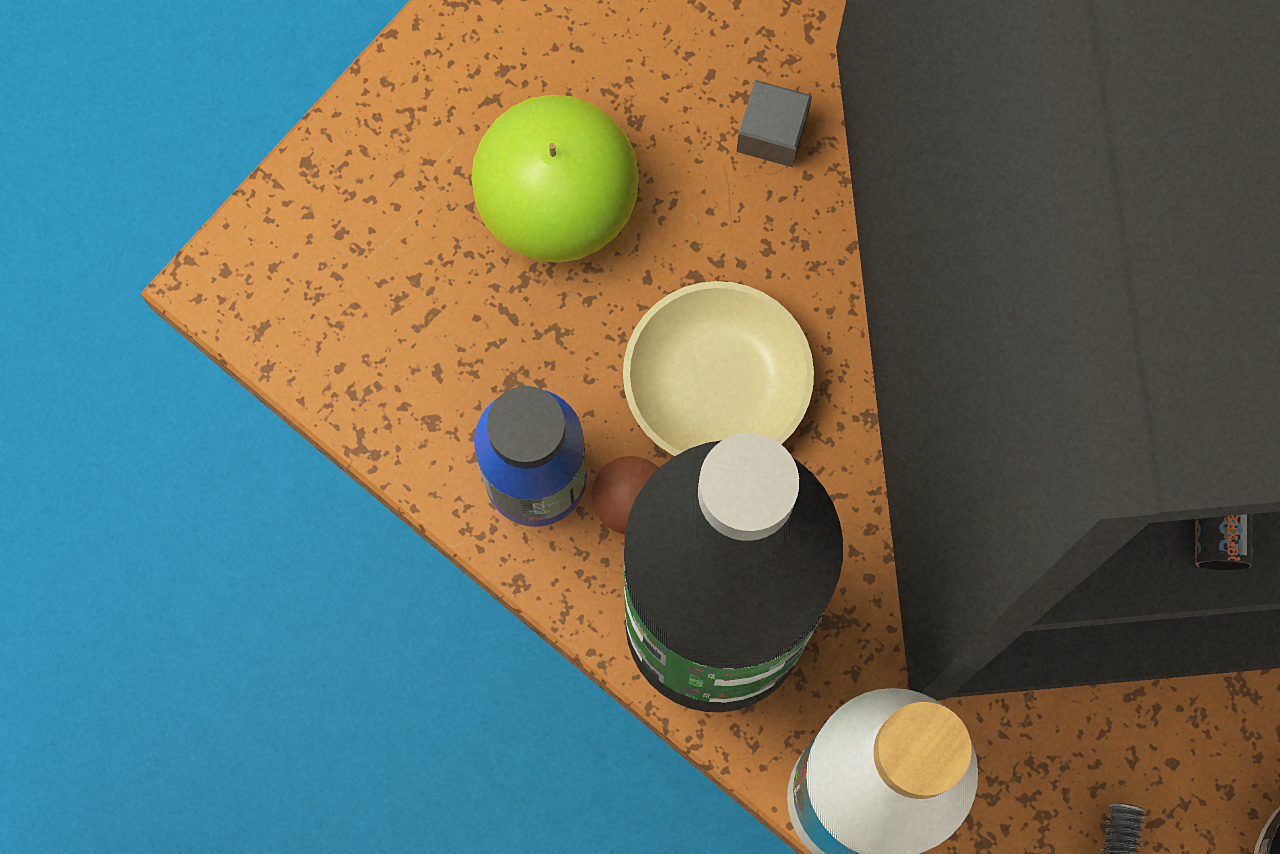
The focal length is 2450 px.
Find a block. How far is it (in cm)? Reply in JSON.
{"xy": [773, 123], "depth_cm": 104.9}
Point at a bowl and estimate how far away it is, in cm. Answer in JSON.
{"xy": [717, 367], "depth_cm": 104.8}
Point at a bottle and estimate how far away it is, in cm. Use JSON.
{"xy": [728, 571], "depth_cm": 79.5}
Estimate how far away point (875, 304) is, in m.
1.023
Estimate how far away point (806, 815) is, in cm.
93.3
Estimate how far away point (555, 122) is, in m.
1.009
